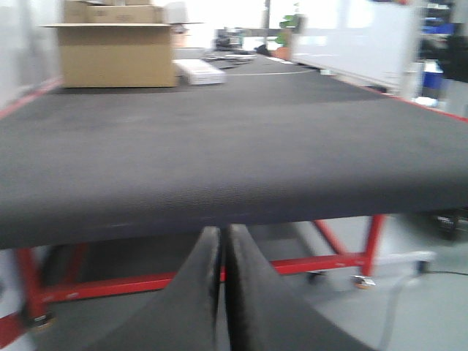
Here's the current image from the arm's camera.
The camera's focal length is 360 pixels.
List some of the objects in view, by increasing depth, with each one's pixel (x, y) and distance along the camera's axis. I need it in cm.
1. brown cardboard box: [92, 55]; 142.4 cm
2. brown cardboard box: [143, 14]; 143.3 cm
3. whiteboard: [368, 40]; 150.3 cm
4. white box: [197, 72]; 161.8 cm

